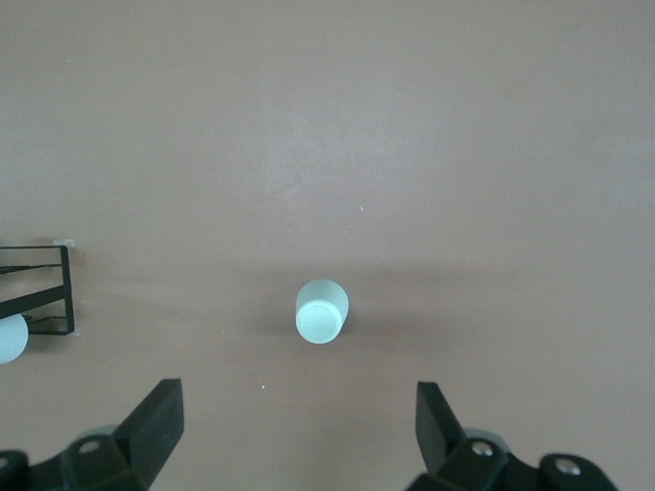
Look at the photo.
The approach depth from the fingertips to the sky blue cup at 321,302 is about 31.6 cm.
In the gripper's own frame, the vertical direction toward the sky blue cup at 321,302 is down.
